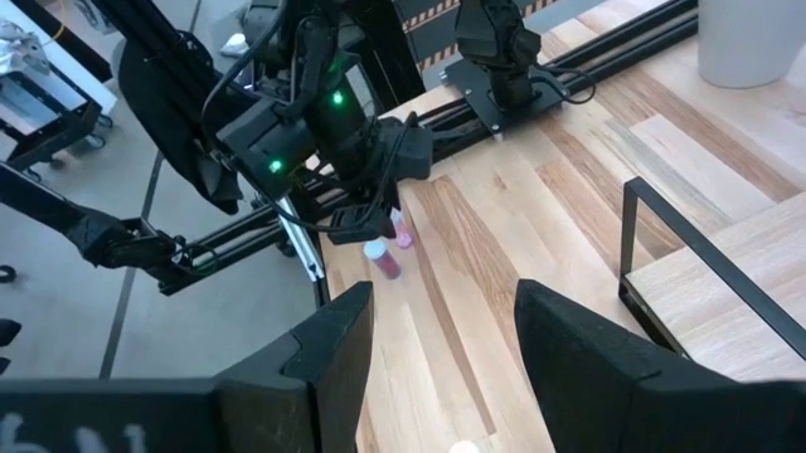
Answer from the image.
the bottle @ x=375, y=252 forward distance from tips along the gripper's pointing direction (cm): 35.6
fingertip-to-bottle @ x=375, y=252 lateral offset (cm; count right as positive): -5.3
